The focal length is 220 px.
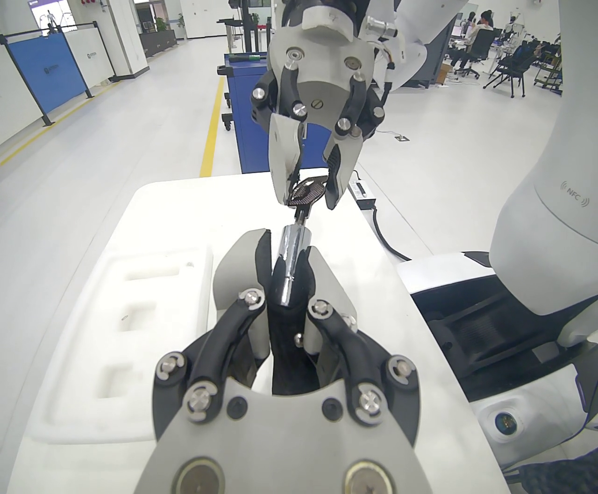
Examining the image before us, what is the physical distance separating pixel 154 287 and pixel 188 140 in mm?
2470

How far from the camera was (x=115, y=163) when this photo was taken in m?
2.023

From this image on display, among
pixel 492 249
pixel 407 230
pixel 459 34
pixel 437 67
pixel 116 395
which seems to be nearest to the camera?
pixel 116 395

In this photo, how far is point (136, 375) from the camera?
0.902 ft

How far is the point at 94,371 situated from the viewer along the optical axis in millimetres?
277

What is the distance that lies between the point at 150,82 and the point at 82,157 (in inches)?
133.96

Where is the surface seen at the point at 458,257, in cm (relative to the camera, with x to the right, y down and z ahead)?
(62.7, 2.1, 79.1)

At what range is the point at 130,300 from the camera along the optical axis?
35.5 centimetres

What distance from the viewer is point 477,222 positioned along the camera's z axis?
1.482 m

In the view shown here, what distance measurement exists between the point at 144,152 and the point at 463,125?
370.6 cm

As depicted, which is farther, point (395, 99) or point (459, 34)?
point (459, 34)

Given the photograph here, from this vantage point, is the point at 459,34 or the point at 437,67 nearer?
the point at 437,67

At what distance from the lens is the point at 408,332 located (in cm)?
34.3

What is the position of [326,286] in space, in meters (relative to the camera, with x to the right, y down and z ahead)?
(0.018, 0.015, 0.098)

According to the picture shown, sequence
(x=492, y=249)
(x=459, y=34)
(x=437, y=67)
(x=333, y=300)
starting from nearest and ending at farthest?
(x=333, y=300)
(x=492, y=249)
(x=437, y=67)
(x=459, y=34)

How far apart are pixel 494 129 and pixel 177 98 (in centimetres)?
447.1

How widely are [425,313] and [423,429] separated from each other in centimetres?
55.3

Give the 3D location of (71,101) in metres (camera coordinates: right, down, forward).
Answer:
(-3.772, -2.620, 3.566)

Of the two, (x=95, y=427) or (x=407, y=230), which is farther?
(x=407, y=230)

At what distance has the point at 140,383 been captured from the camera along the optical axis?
0.879 ft

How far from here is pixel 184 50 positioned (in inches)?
222.32

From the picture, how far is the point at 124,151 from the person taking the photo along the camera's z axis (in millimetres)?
2205

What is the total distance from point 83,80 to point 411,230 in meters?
5.674
